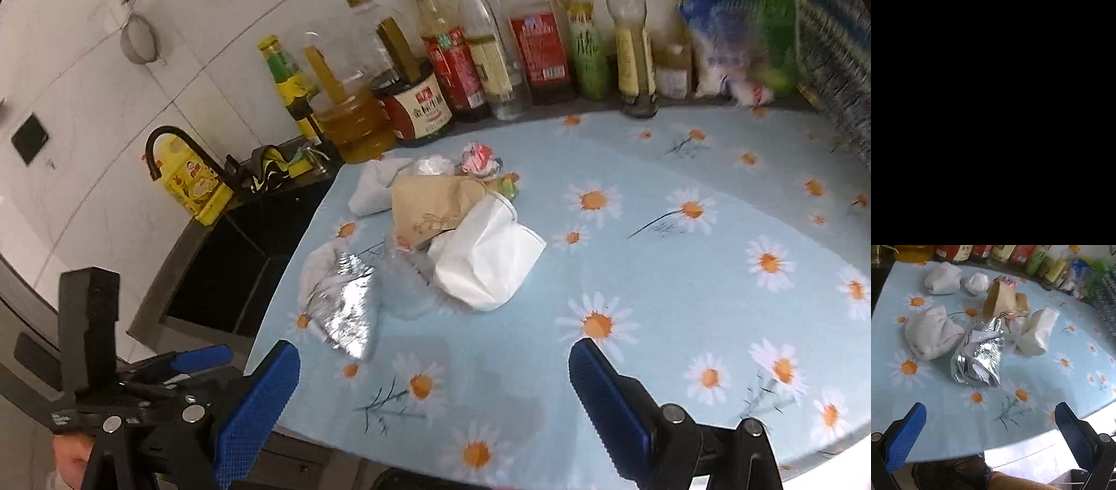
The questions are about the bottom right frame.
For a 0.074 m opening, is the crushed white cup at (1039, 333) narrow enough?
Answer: yes
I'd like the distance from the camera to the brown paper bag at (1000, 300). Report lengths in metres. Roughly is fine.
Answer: 0.24 m
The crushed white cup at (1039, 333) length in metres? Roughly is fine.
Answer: 0.09 m
